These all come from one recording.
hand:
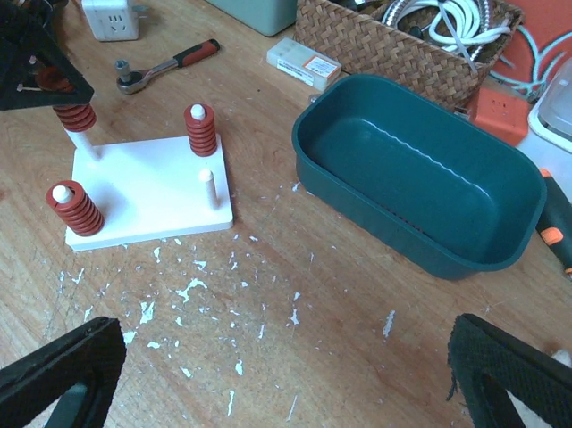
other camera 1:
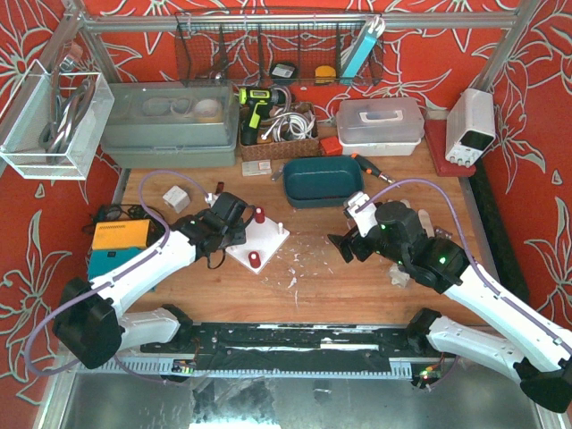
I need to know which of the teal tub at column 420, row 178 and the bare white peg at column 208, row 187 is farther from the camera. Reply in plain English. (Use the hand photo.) Looking at the teal tub at column 420, row 178 and the bare white peg at column 208, row 187, the one further back is the teal tub.
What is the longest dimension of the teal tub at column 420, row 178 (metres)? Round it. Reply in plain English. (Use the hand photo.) Along its longest axis, the teal tub at column 420, row 178 measures 0.24 m.
